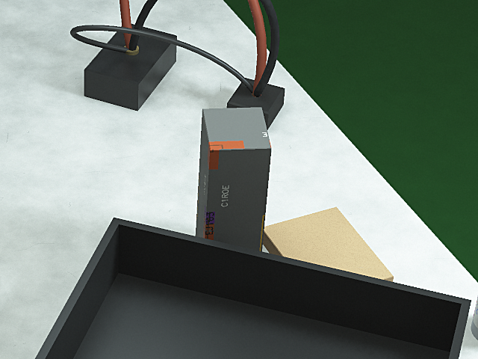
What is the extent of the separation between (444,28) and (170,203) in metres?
1.946

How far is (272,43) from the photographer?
1.747 metres

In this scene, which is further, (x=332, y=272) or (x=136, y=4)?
(x=136, y=4)

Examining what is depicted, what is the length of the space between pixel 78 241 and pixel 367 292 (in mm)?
353

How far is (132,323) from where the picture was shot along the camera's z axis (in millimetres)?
1560

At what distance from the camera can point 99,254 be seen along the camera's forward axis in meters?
1.536

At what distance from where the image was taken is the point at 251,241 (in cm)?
159.5

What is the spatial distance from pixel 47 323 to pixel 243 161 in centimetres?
27.8

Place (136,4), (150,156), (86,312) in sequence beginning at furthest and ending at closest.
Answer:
(136,4) > (150,156) > (86,312)

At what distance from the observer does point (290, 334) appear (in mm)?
1561

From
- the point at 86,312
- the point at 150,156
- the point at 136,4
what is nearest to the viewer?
the point at 86,312

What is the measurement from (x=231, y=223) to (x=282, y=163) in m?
0.247

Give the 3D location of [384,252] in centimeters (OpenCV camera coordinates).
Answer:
(17.0, 8.5, 168.2)

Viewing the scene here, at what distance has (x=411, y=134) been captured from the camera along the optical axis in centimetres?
318.7

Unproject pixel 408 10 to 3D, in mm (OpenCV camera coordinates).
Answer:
(426, -422, 3597)

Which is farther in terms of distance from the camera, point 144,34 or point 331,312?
point 144,34

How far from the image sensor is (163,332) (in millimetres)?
1552

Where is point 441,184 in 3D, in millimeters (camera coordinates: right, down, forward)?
(431, 10, 3052)

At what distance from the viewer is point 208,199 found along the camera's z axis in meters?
1.549

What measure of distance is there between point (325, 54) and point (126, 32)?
1.652m

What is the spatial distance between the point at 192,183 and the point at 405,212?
10.35 inches

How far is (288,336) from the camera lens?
61.33 inches

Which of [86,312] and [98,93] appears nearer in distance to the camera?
[86,312]
